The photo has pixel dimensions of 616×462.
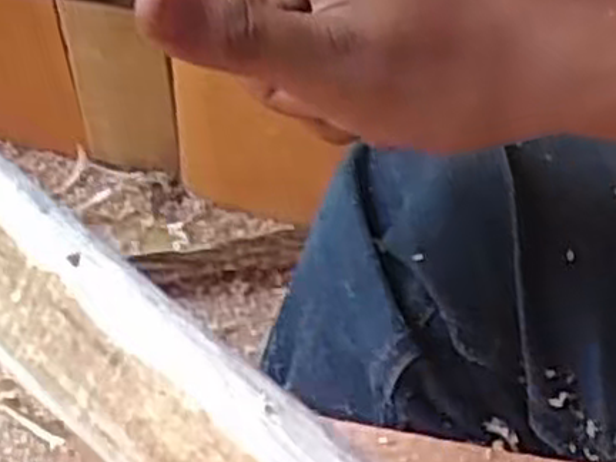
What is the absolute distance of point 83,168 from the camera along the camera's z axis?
64.7 centimetres

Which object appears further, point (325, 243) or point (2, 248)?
point (325, 243)

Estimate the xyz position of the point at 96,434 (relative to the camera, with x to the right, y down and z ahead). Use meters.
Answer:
(-0.041, 0.040, 0.207)

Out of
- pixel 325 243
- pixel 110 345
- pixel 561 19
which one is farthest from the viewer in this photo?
pixel 325 243

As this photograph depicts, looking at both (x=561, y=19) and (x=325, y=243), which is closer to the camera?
(x=561, y=19)

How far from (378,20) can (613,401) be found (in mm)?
149

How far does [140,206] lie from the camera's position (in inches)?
24.76

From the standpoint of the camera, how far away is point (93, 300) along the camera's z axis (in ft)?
0.678

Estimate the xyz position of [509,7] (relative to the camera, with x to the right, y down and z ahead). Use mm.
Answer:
(50, -55, 268)

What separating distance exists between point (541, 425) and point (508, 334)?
0.103 ft

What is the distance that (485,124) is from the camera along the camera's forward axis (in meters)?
0.278

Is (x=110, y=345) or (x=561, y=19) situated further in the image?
(x=561, y=19)

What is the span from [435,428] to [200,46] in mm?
154

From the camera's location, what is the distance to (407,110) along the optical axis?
0.893ft

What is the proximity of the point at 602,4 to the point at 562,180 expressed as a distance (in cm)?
10.4

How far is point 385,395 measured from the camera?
347mm

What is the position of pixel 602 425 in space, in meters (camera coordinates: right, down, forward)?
(0.093, 0.062, 0.337)

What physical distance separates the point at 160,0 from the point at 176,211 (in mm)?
377

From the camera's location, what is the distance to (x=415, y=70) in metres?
0.266

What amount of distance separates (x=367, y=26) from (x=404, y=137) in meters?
0.031

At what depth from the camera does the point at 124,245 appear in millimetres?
612

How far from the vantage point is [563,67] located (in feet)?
0.885

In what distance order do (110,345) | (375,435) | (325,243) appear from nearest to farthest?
(110,345), (375,435), (325,243)
